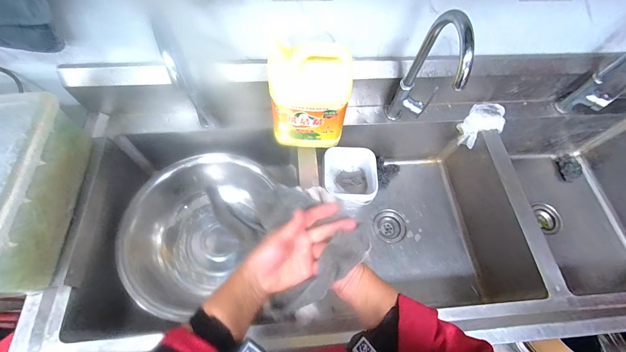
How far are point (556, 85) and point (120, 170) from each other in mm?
1356

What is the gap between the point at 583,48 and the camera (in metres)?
0.848

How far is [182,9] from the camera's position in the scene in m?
0.610

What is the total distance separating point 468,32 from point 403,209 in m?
0.650

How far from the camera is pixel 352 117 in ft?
2.888

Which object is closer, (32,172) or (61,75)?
(32,172)

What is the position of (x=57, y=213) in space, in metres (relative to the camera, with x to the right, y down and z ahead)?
(-0.560, 0.082, 0.618)

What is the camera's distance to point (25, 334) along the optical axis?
0.573m

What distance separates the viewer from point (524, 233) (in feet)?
2.414

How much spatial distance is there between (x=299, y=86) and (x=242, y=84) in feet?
0.927

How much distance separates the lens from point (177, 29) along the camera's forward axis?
66.1cm

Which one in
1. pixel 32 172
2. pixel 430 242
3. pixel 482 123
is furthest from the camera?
pixel 430 242

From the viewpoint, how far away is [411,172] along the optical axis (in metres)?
1.087

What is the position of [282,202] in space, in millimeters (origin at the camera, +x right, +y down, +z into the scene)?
(-47, 41, 436)

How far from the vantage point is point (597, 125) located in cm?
104.6

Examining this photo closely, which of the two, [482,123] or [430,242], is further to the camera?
[430,242]

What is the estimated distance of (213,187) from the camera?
36.17 inches

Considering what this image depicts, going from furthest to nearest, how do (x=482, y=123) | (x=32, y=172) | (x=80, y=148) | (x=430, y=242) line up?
(x=430, y=242)
(x=482, y=123)
(x=80, y=148)
(x=32, y=172)

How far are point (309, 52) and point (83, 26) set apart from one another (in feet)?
1.739

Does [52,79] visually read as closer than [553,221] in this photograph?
Yes

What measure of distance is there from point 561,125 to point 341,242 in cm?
107.8

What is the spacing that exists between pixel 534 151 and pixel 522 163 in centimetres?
6.5

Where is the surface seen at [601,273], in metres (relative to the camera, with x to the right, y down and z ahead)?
(1.033, 0.348, 1.009)
